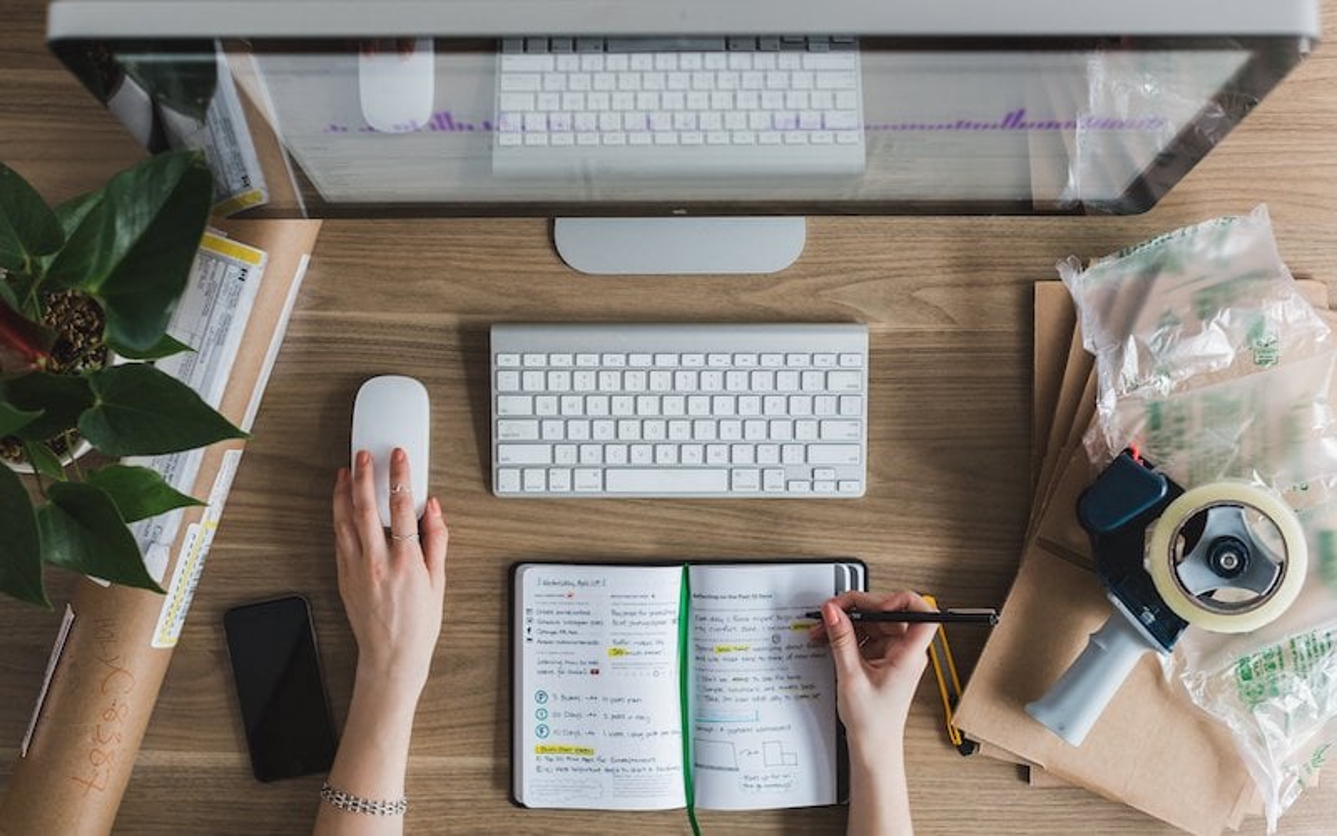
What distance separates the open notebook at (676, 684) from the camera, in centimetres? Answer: 111.7 cm
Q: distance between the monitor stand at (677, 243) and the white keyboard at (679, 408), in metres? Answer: 0.122 m
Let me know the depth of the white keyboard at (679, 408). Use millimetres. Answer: 1107 mm
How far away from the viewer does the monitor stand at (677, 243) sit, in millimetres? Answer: 1102 mm
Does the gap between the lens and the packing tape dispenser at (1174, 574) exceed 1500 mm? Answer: No
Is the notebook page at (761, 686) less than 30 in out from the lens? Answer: No
